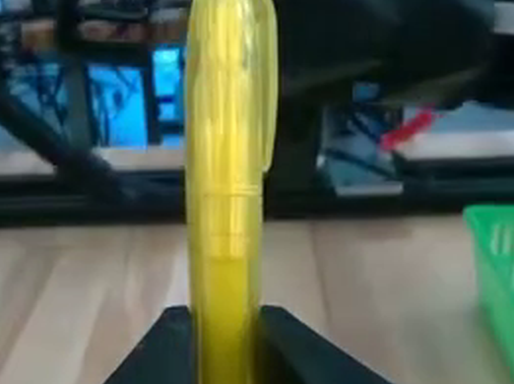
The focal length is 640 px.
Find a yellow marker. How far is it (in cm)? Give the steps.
Location: (229, 75)
Endpoints: (188, 229), (260, 229)
Apparent size = 260 - 188 = 72 px
Real size: about 1.1 cm
Distance = focal length * real size / apparent size = 640 * 1.1 / 72 = 9.8 cm
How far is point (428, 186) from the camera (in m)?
0.48
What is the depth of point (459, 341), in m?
0.35
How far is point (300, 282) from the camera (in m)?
0.42
